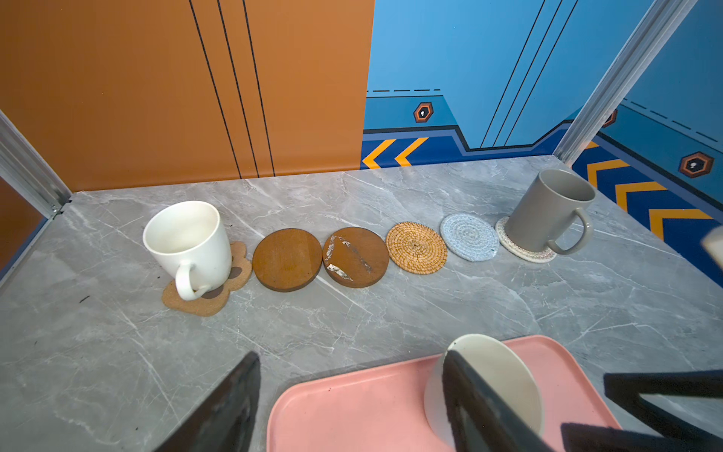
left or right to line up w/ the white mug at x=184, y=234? left
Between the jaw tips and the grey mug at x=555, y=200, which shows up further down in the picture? The jaw tips.
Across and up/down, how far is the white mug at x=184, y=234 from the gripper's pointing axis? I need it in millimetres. left: 222, down: 80
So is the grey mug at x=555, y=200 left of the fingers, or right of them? right
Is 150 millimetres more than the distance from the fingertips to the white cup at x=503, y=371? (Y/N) N.
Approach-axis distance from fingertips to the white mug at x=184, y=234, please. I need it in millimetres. 239
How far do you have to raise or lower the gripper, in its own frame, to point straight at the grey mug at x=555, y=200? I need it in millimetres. down: 55
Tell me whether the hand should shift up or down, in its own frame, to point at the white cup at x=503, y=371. down
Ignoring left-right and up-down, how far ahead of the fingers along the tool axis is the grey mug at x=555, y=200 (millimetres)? 286
